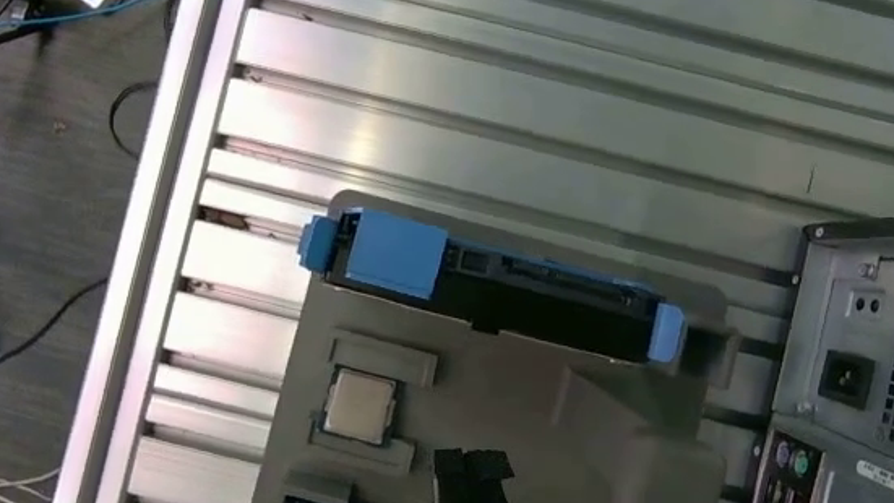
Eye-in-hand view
[request] The square silver processor chip located at 357,412 — how wide is it in reality?
[reply] It's about 1.3 inches across.
